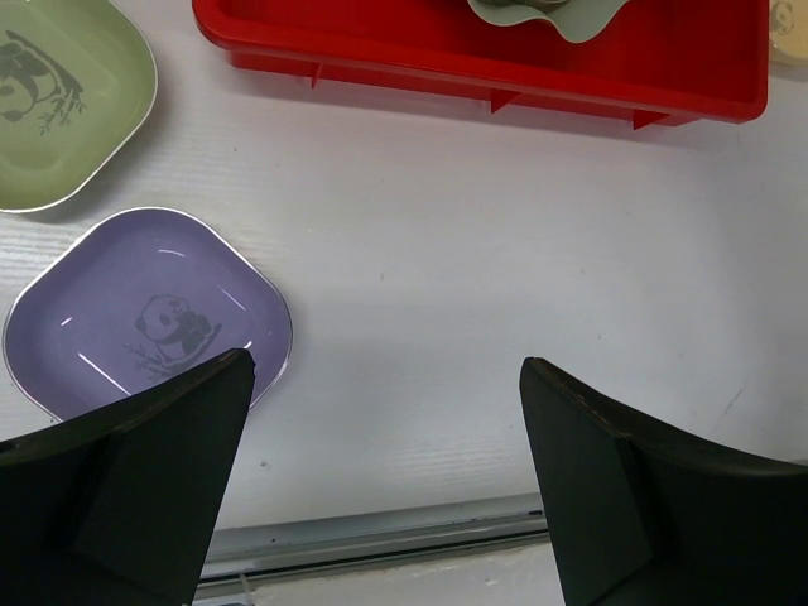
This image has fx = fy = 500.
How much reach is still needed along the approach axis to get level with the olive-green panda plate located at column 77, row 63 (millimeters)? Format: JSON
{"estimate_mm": 235}
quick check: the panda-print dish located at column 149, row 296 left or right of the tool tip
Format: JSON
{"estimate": "left"}
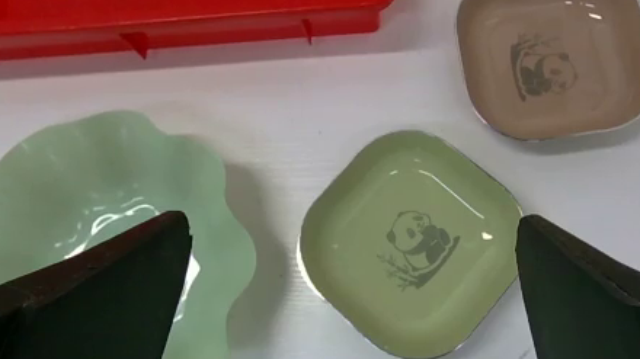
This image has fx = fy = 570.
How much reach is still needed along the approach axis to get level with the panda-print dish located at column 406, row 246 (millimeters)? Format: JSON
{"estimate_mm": 145}
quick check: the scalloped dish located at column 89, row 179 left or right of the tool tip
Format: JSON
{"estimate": "left"}
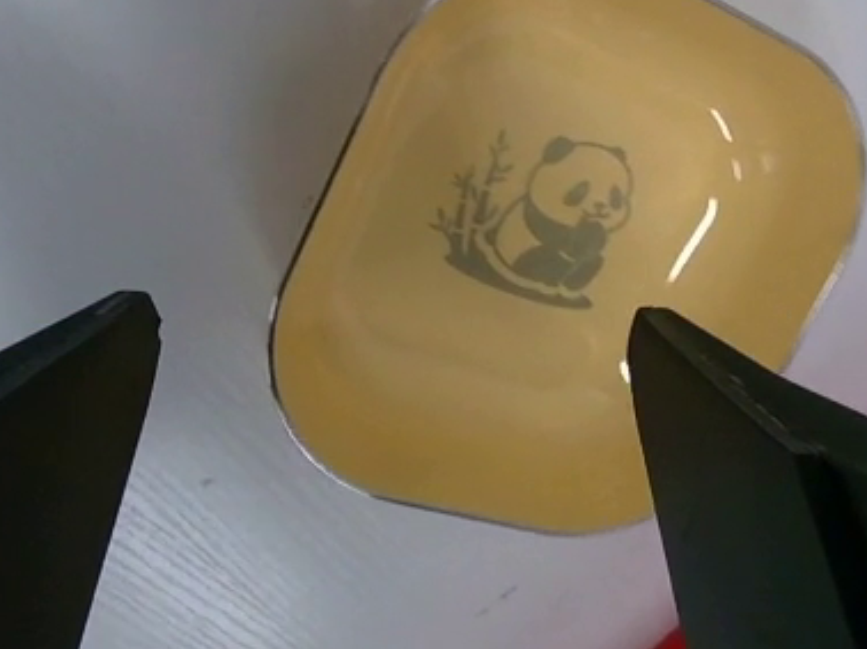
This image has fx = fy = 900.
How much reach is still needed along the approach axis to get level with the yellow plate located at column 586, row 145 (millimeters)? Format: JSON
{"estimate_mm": 88}
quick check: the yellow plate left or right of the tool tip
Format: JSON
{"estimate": "right"}
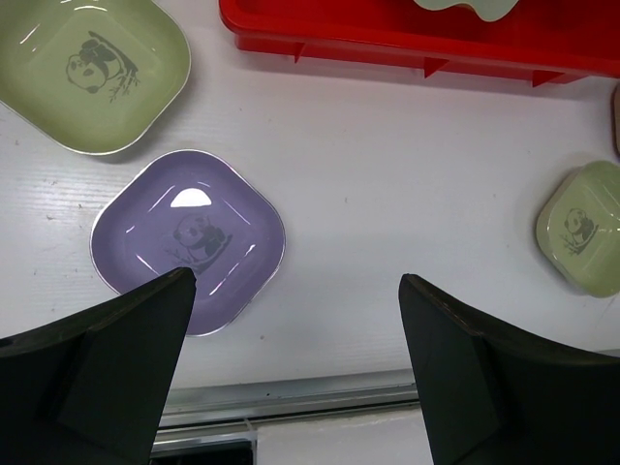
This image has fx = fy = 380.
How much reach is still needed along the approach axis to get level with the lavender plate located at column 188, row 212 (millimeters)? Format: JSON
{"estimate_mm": 160}
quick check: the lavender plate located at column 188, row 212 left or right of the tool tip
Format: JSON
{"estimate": "left"}
